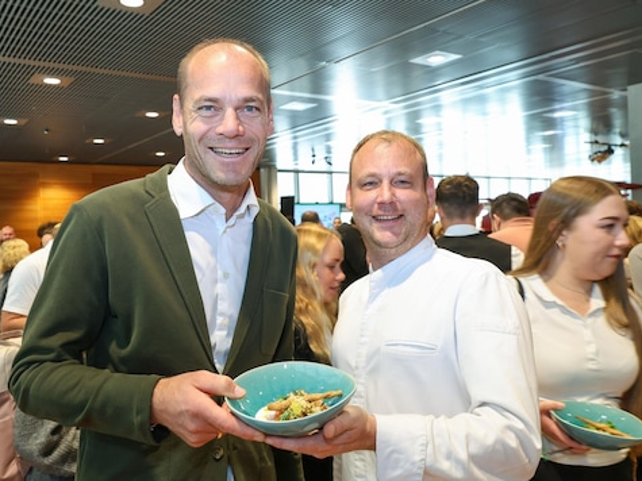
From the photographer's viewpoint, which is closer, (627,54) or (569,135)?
(627,54)

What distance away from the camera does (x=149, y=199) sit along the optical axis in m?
1.25

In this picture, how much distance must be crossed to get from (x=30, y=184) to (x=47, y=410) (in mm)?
10963

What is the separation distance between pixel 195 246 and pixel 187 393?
1.30 feet

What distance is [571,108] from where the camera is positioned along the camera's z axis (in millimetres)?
8260

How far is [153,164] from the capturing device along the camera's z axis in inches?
466

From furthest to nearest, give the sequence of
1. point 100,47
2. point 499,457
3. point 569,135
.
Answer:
point 569,135, point 100,47, point 499,457

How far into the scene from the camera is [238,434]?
988 mm

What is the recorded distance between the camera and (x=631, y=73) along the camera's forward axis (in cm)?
646

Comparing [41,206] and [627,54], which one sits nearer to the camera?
[627,54]

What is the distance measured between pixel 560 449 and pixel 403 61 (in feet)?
14.5

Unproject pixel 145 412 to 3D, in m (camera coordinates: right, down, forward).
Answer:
(-0.31, 0.30, 1.01)

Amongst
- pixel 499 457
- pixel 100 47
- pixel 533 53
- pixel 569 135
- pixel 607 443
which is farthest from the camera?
pixel 569 135

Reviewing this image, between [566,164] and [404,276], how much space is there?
48.7ft

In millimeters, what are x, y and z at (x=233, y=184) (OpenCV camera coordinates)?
(-193, -123, 1267)

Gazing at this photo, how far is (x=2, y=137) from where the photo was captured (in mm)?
8153

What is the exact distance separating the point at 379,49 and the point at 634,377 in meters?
3.87

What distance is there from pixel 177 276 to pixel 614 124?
10109 mm

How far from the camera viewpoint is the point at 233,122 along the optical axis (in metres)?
1.23

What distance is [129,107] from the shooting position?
6.67 metres

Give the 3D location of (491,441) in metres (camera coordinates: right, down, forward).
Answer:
(0.32, 0.37, 1.09)

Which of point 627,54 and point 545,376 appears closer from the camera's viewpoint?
point 545,376

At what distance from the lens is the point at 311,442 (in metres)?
1.01
